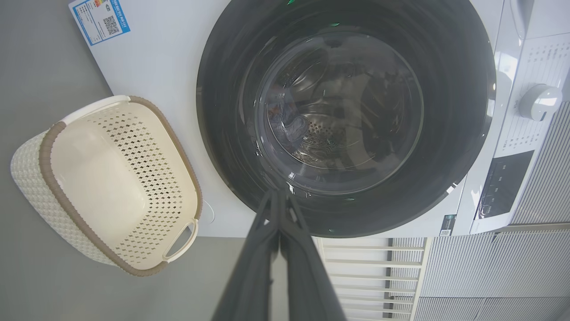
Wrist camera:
**Question:** Tell me the distance from the viewpoint to the door @ (222, 111). No need to be exact.
**Answer:** roughly 0.37m

**Question:** dist the basket @ (111, 187) to the door @ (222, 111)? No need to be exact.
**Answer:** roughly 0.30m

**Question:** what is distance between point (327, 48) and point (515, 129)
No need to be exact.
**Answer:** roughly 0.33m

**Question:** Looking at this photo, what's the depth of the basket @ (111, 187)? No need to be exact.
**Answer:** roughly 0.44m

**Question:** depth of point (327, 48)
No need to be exact.
**Answer:** roughly 0.34m

**Question:** Which object, point (515, 129) or point (78, 39), has more distance to the camera?
**Answer:** point (78, 39)

**Question:** 0.6m — is point (182, 46) closer than that to the camera?
**Answer:** yes

